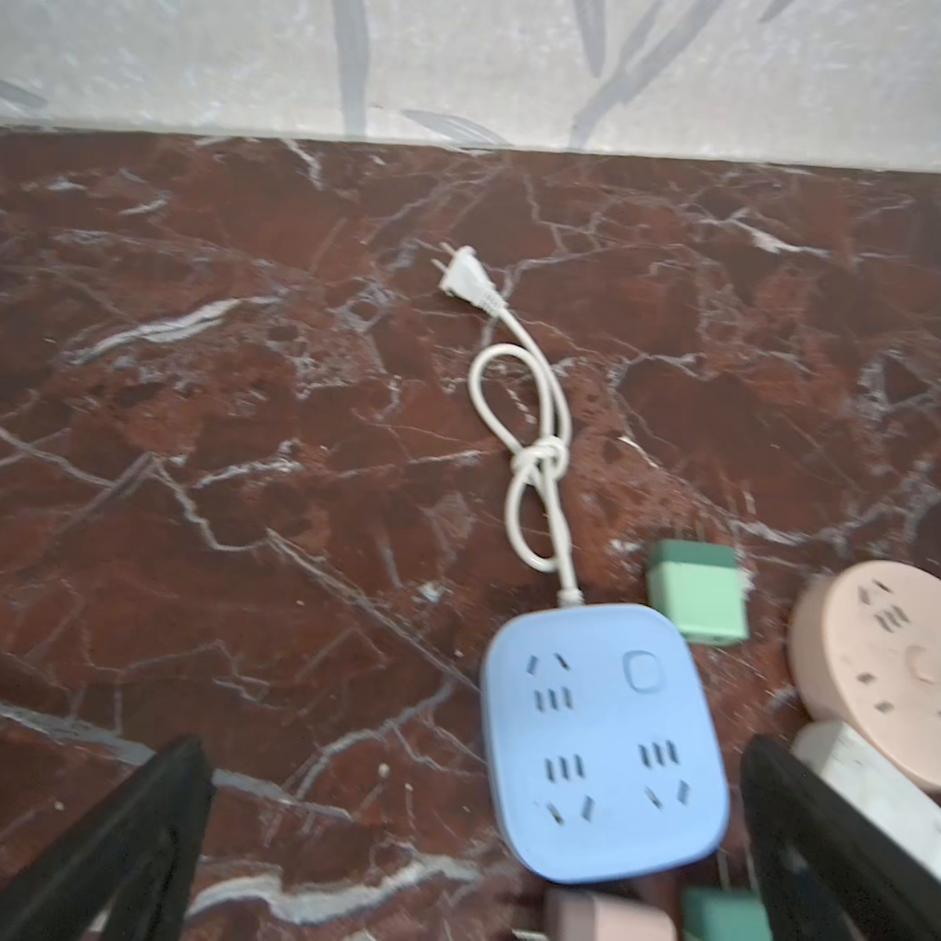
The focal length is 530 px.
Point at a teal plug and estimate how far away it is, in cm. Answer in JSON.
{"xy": [692, 570], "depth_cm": 27.3}
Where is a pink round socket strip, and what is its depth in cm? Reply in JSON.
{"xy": [901, 664], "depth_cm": 26.1}
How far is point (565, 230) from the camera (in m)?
0.42
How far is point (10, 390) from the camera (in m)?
0.30
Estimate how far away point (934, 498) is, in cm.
34.5
